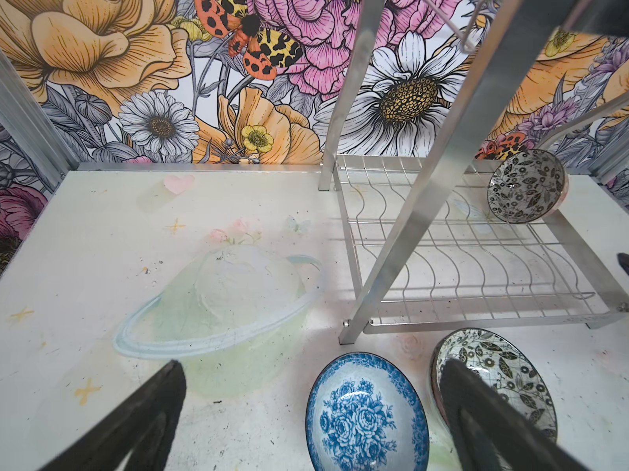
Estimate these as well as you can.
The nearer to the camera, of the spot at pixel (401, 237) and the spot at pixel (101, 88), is the spot at pixel (401, 237).
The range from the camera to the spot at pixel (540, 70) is 46 cm.
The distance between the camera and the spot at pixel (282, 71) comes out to 42 cm.
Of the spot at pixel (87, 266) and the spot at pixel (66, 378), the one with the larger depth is the spot at pixel (87, 266).
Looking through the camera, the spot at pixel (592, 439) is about 32 cm away.
